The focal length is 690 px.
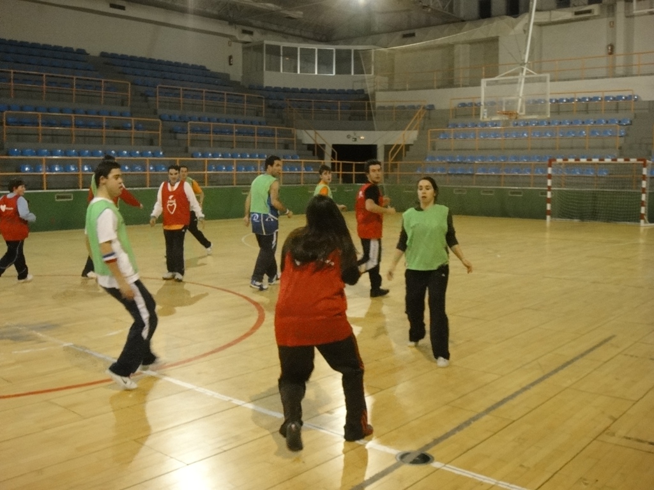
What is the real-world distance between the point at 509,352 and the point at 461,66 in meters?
26.6

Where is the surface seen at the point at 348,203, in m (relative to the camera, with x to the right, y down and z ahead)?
(0.82, -1.60, 26.56)

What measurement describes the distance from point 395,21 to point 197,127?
13115 mm

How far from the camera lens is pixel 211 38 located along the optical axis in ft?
106

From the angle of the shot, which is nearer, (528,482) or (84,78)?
(528,482)

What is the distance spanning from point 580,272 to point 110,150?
606 inches

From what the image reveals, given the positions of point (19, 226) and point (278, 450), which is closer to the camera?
point (278, 450)

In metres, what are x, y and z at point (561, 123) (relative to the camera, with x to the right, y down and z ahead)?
(8.74, -4.53, 25.81)

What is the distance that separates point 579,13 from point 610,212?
11.1 meters

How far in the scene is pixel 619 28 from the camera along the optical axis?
2770 cm

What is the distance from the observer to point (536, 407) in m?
5.05

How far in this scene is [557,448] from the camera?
14.0 ft

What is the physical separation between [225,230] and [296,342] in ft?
48.9

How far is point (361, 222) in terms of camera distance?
8914 millimetres

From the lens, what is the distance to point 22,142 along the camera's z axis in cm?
2020

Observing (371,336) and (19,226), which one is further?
(19,226)

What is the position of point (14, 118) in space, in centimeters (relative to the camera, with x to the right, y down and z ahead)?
(-928, -374, 2058)

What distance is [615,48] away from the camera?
91.4ft

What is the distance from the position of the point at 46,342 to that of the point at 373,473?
4.22 metres

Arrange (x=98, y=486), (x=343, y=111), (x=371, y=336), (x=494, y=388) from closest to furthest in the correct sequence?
(x=98, y=486) → (x=494, y=388) → (x=371, y=336) → (x=343, y=111)

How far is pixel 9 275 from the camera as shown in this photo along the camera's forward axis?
10.8 m

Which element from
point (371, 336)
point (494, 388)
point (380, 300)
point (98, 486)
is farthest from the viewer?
point (380, 300)

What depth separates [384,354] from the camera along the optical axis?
21.4ft
